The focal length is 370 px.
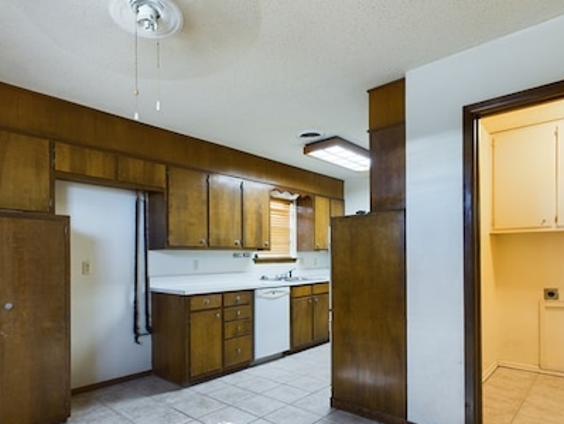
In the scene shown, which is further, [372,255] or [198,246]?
[198,246]

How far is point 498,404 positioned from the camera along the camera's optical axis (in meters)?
2.94

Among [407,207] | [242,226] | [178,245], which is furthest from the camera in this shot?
[242,226]

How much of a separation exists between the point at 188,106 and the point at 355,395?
270 centimetres

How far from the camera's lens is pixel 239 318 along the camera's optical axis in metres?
3.79

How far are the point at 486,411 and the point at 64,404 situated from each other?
3.24 meters

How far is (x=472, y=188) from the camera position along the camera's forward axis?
7.92 ft

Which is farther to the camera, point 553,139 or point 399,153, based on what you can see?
point 553,139

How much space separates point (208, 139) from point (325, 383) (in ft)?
9.15

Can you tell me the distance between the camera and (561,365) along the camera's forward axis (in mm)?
3614

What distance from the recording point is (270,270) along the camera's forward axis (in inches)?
204

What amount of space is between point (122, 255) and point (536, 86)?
3478 mm

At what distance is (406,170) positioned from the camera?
2.69 m

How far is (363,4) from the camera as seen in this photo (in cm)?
205

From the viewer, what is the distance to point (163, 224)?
11.8 feet

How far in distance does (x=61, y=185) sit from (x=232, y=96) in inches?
66.7

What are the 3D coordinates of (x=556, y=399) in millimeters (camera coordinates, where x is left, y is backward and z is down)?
(-2257, -3041, 1576)

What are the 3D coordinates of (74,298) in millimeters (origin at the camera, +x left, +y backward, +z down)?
(1914, -3131, 805)

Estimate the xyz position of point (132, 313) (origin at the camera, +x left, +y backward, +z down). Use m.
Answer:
(1.56, -3.56, 1.06)

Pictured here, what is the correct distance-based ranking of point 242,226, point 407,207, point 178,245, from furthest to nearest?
1. point 242,226
2. point 178,245
3. point 407,207

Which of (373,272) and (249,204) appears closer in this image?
(373,272)

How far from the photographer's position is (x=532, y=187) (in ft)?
12.3

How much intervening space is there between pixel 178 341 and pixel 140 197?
153cm
